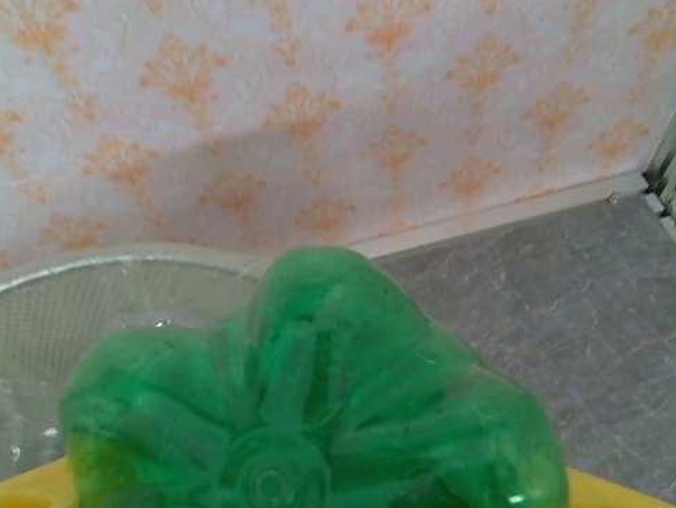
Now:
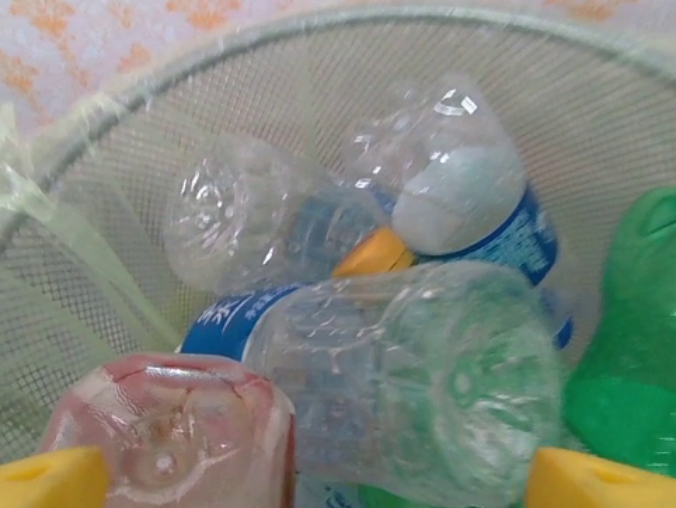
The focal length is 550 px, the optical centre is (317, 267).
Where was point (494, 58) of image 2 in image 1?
[150, 284]
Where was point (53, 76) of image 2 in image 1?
out of view
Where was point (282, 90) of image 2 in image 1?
out of view
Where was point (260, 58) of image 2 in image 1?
out of view
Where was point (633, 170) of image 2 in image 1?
hidden
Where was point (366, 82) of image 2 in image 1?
[53, 325]
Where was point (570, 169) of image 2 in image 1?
hidden
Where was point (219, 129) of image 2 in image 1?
out of view
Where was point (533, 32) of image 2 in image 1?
[169, 262]
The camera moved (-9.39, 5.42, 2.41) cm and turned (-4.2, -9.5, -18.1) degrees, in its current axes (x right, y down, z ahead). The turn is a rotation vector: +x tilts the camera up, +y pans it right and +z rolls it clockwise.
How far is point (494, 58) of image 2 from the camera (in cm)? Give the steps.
Same point in image 1: (150, 284)
Lens distortion: small
Without the rotation = (150, 284) rotated by (4.2, 9.5, 18.1) degrees = (253, 207)
Parallax in x = 253 − 494 = -241 px
Pixels from centre = 253 − 317 = -64 px
Depth = (focal length × move right − pixels from centre × move ahead) / parallax = (550 × (-9.39) − (-64) × 2.41) / (-241) = (-5164.5 − (-154.24)) / (-241) = -5010.26 / (-241) = 20.8 cm
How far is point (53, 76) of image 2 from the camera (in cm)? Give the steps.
Same point in image 1: out of view, so can't triangulate
Estimated depth ≈ 51.8 cm
